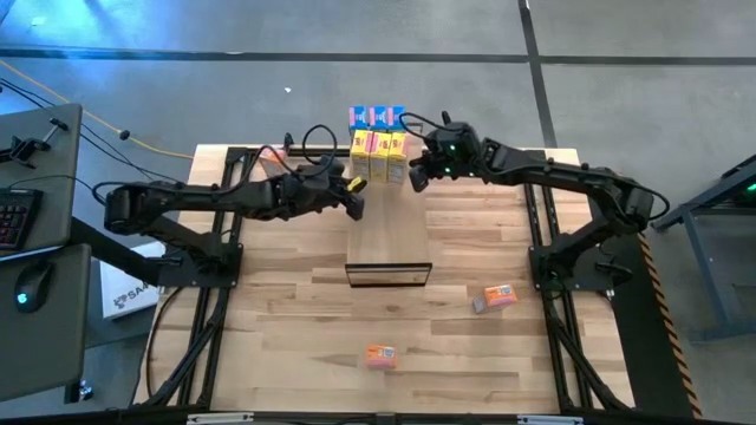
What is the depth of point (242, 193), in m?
0.73
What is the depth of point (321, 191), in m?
0.80
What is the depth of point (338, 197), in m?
0.84
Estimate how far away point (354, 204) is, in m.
0.79
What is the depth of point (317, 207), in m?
0.81
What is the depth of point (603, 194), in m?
0.67
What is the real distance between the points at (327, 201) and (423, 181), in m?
0.22
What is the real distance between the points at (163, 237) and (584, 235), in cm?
89.6
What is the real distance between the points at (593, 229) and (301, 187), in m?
0.60
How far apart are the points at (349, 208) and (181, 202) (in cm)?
32.1
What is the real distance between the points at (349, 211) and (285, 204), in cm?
14.1
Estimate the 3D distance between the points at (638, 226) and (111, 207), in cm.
94.6
